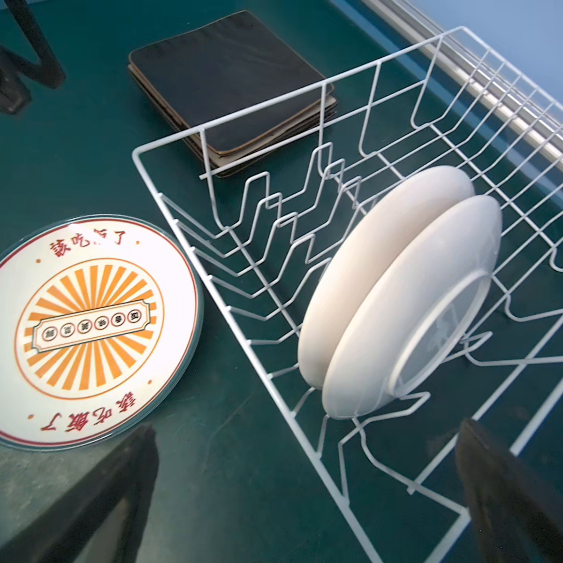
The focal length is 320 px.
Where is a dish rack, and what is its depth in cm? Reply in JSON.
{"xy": [255, 261], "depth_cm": 36.2}
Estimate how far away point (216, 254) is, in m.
0.358
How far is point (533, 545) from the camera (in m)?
0.066
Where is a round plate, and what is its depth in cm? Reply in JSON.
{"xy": [79, 325], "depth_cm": 30.3}
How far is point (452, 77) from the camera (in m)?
0.466
